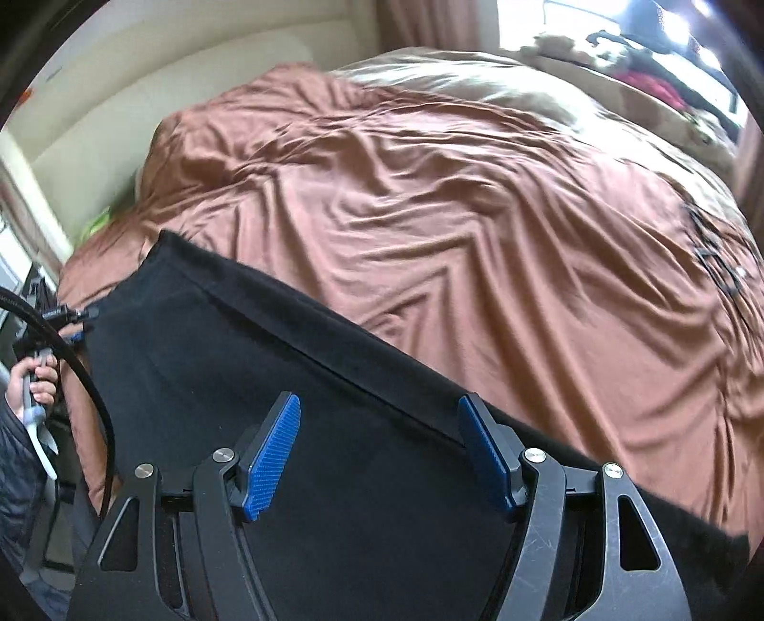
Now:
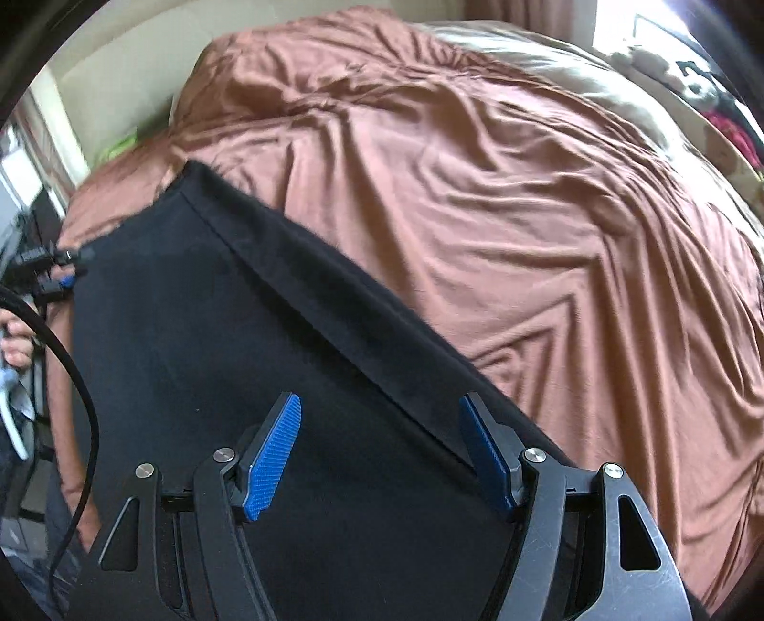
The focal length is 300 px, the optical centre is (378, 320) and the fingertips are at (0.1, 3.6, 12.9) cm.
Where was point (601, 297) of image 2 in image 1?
[475, 263]
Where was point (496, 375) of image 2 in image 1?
[381, 332]
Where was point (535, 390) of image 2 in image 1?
[414, 338]
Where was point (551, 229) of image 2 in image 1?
[432, 225]
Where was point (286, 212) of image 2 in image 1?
[238, 259]
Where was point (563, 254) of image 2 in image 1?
[439, 241]
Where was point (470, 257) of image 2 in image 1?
[364, 262]
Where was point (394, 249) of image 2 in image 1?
[309, 269]
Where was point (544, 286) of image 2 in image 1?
[420, 267]
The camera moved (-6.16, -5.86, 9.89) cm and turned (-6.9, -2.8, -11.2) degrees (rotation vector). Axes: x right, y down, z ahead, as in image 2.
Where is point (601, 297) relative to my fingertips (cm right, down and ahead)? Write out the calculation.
Match in image 1: (475, 263)
Lens distortion: too large to triangulate
Depth ≈ 22.2 cm
Right of the camera ≈ 20.9 cm
Down from the camera ≈ -2.1 cm
Offset = (right, down, depth) − fingertips = (20.9, -2.1, 22.2) − (0.1, 3.6, 12.9) = (20.8, -5.7, 9.3) cm
Between the fingers? no
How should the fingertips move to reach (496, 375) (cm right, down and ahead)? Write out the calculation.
Match in image 1: (381, 332)
Lens distortion: too large to triangulate
Depth ≈ 21.4 cm
Right of the camera ≈ 9.1 cm
Down from the camera ≈ 4.2 cm
Offset = (right, down, depth) − fingertips = (9.1, 4.2, 21.4) − (0.1, 3.6, 12.9) = (9.0, 0.6, 8.5) cm
Between the fingers? no
